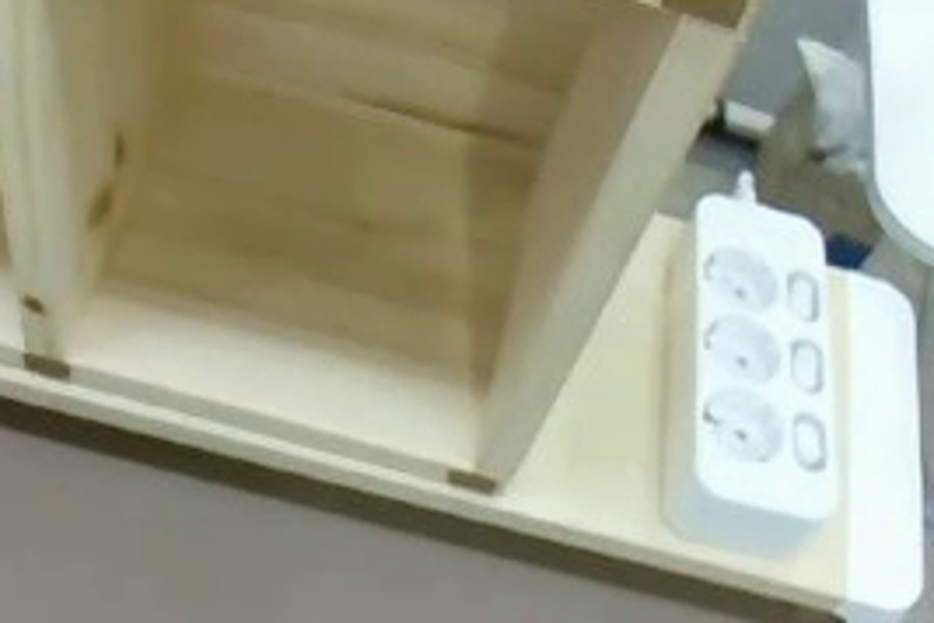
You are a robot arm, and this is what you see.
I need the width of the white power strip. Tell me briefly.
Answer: Looks like 0.076m.
